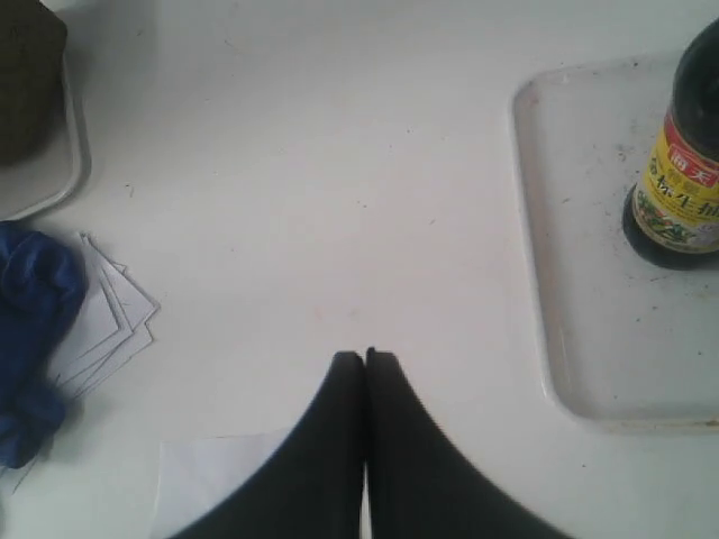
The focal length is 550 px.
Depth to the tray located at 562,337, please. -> roughly 35.3 cm
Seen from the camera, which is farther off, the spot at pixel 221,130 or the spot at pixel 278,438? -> the spot at pixel 221,130
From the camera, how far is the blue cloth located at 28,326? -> roughly 42.6 cm
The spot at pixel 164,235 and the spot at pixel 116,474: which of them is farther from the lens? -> the spot at pixel 164,235
